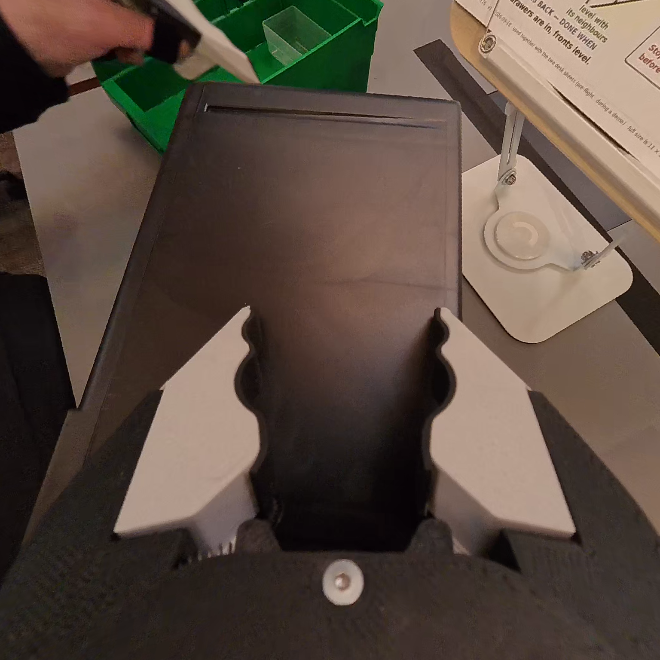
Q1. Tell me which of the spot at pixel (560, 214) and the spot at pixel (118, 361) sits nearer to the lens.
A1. the spot at pixel (118, 361)

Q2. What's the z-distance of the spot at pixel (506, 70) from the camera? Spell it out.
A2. twenty-six centimetres

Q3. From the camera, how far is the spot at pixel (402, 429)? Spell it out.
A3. thirteen centimetres

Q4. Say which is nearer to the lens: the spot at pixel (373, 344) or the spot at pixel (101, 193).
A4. the spot at pixel (373, 344)

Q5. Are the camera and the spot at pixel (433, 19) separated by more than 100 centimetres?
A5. no

